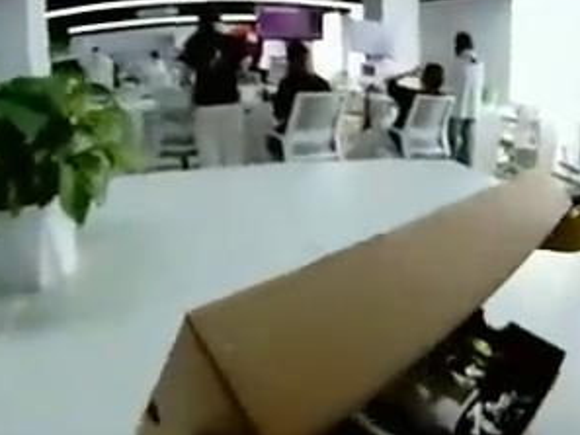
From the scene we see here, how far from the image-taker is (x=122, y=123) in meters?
0.564

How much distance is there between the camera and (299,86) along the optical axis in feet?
8.985

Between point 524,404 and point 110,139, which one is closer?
point 524,404

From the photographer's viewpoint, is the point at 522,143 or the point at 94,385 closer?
the point at 94,385

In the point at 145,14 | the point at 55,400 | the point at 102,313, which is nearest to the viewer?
the point at 55,400

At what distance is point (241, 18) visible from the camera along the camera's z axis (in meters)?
5.662

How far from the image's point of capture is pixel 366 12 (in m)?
5.694

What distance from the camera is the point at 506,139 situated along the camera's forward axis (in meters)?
4.434

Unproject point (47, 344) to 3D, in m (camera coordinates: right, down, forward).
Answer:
(-0.272, 0.141, 0.396)

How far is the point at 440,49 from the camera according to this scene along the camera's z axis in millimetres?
5889

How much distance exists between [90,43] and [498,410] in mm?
6266

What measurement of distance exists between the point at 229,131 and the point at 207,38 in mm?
689

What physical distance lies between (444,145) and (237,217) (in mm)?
2988

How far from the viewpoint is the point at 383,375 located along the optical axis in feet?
0.328

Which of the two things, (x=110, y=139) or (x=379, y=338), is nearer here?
(x=379, y=338)

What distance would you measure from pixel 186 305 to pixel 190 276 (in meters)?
0.079

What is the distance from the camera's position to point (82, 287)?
519 millimetres

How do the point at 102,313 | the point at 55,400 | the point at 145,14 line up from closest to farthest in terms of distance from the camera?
the point at 55,400, the point at 102,313, the point at 145,14

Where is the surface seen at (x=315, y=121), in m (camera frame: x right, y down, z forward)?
(0.186, -0.659, 2.817)

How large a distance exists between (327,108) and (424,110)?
88.0cm

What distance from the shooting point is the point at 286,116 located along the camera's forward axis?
2.777 meters

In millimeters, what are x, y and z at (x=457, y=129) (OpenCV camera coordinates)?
(1603, -849, 3655)

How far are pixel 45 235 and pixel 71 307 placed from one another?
0.102m
